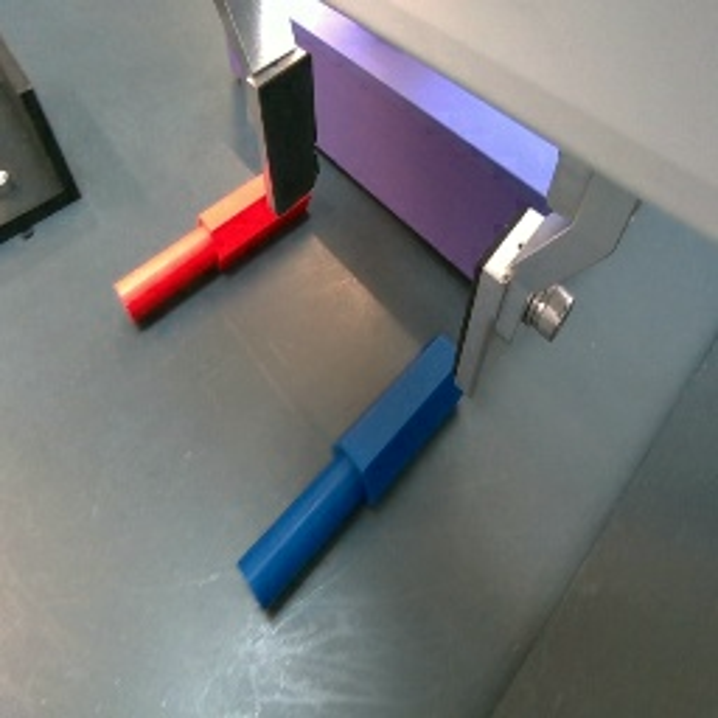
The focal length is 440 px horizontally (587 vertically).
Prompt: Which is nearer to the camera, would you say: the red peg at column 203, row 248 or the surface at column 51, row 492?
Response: the surface at column 51, row 492

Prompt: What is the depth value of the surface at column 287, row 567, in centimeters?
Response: approx. 14.0 centimeters

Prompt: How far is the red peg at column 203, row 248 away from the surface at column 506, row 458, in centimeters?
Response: approx. 15.2 centimeters

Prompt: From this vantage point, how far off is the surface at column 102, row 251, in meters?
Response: approx. 0.227 meters

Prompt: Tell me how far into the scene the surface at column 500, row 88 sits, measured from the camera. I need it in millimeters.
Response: approx. 68 millimeters

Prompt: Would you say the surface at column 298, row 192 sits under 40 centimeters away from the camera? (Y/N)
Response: Y

